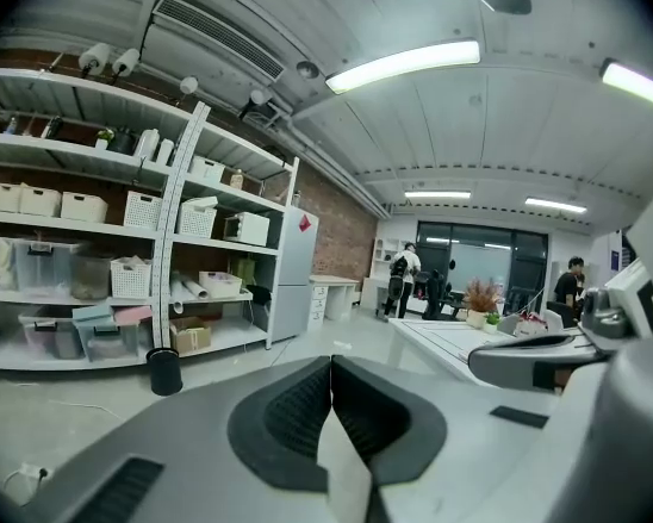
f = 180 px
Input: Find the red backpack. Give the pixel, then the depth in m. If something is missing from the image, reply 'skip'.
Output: skip
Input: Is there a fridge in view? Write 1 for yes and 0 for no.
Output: 1
